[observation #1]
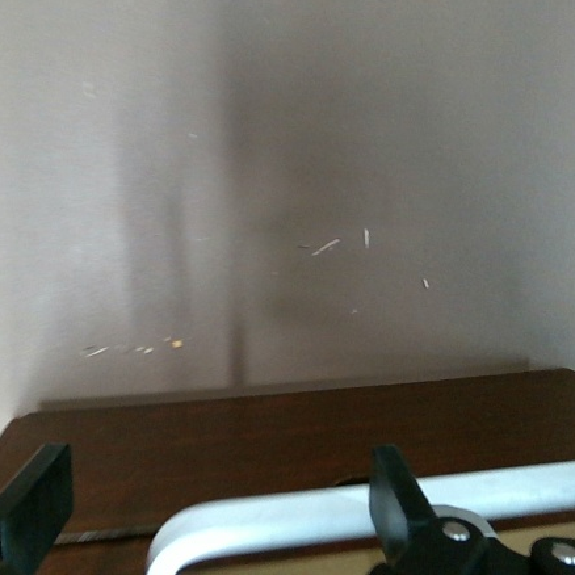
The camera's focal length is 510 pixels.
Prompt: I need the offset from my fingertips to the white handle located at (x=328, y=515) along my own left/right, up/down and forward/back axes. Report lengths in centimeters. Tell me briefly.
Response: 3.3 cm right, 1.0 cm down and 1.5 cm back, gripper frame.

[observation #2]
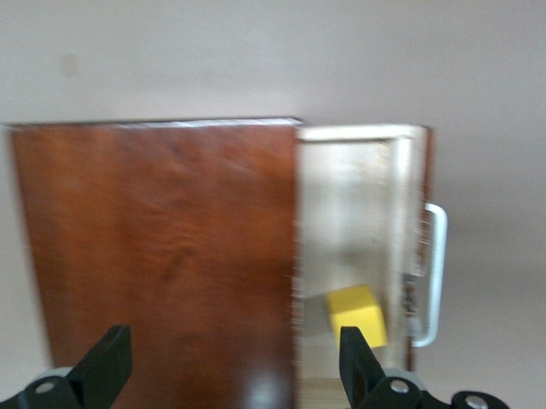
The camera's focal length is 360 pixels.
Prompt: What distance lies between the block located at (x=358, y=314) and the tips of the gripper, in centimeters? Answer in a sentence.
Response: I estimate 26.0 cm.

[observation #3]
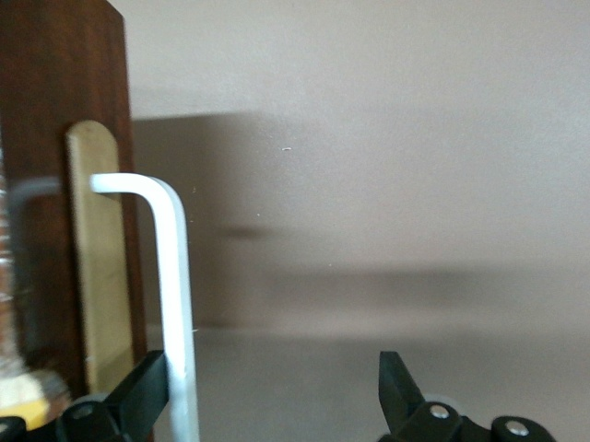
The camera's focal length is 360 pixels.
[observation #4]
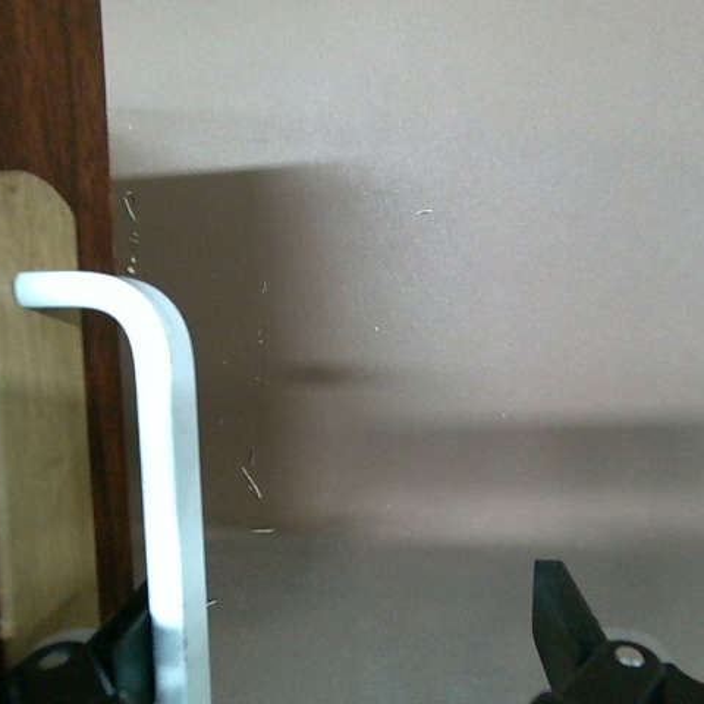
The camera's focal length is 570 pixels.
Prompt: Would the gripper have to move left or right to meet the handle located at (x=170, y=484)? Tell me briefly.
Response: Hmm, left.

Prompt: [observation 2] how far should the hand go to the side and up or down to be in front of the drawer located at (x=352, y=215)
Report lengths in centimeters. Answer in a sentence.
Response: Translate 13.4 cm right and 1.5 cm up.

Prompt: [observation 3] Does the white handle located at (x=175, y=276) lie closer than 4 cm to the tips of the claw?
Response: no

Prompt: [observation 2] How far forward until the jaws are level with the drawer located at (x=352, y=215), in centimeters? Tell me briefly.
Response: About 30.8 cm, forward only.

